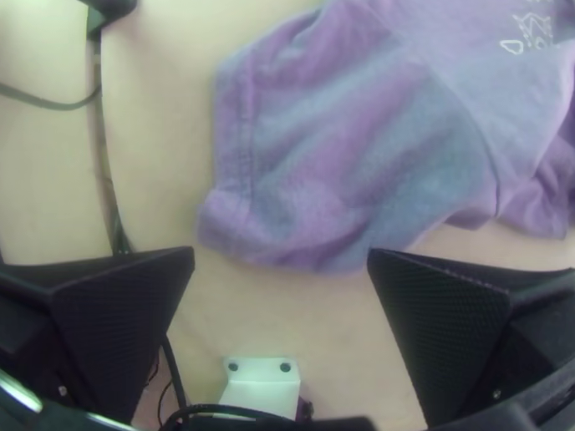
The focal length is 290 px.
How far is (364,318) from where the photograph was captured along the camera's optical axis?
0.17 metres

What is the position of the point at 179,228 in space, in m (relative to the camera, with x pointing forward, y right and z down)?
(0.177, -0.070, 0.010)

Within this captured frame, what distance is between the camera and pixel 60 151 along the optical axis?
0.597ft

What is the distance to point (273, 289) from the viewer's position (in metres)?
0.18

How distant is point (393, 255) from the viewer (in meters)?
0.09

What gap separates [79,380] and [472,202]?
0.512 ft

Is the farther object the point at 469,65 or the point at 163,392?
the point at 163,392

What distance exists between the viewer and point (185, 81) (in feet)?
0.51

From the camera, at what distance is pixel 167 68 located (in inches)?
6.14

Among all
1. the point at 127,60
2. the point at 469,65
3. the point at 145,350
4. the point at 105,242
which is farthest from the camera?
the point at 105,242

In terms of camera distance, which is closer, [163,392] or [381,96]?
[381,96]

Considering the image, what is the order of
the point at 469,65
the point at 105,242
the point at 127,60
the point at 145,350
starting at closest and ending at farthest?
the point at 145,350, the point at 469,65, the point at 127,60, the point at 105,242

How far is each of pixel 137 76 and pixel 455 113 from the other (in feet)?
0.64

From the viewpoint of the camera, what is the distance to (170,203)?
0.572ft

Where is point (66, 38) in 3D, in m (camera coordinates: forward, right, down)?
(0.161, -0.199, -0.149)

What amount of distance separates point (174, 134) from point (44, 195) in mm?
161

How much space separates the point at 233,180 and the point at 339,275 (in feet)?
0.27

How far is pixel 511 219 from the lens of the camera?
14.7 cm

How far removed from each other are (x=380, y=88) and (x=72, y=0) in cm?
28.5

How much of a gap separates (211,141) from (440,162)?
0.13 m

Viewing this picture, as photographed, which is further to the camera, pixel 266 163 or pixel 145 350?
pixel 266 163

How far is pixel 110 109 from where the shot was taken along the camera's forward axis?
0.549 ft

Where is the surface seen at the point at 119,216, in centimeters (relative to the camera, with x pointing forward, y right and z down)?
(18.3, -12.1, 0.4)
